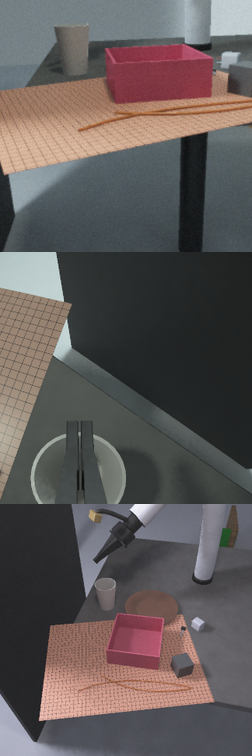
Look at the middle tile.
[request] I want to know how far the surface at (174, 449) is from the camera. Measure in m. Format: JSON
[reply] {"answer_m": 0.348}
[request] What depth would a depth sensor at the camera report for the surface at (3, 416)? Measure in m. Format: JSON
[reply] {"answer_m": 0.332}
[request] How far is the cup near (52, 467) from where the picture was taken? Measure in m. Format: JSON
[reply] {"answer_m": 0.277}
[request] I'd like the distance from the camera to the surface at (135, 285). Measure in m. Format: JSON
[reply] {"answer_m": 0.562}
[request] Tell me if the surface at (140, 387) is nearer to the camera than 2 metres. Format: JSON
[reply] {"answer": true}
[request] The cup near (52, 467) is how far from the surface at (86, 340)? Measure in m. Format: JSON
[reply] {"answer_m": 0.758}
